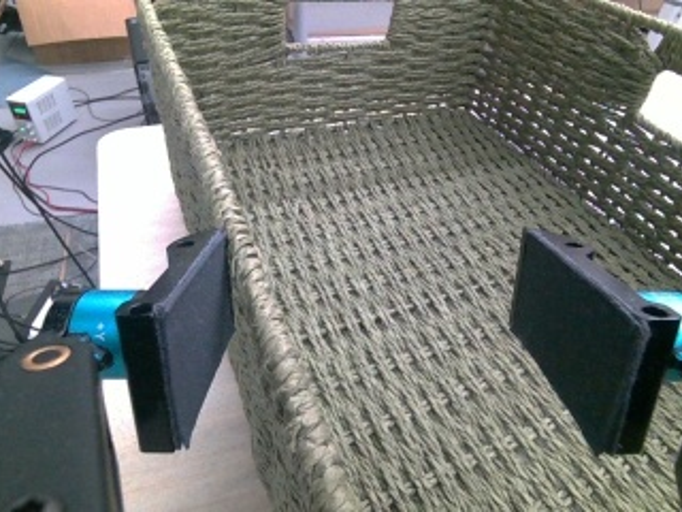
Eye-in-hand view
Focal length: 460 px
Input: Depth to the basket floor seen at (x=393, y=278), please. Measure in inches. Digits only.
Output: 10.5
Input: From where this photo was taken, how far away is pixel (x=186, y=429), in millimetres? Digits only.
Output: 80
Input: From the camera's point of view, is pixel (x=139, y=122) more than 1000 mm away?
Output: Yes.
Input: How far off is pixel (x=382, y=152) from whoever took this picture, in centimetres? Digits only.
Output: 36.6
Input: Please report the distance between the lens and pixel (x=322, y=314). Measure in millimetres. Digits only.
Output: 244
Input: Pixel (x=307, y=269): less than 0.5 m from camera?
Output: Yes.
